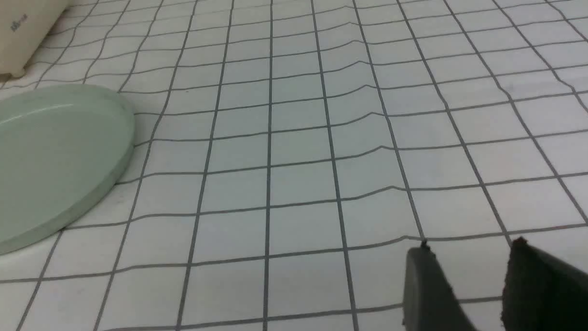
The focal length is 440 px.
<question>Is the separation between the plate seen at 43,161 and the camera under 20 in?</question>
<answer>yes</answer>
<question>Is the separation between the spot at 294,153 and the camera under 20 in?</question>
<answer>yes</answer>
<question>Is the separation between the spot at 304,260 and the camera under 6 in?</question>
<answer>no</answer>
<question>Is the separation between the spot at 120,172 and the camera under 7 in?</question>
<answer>no</answer>
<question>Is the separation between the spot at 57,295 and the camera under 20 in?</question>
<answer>yes</answer>
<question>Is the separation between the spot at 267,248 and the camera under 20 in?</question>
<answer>yes</answer>
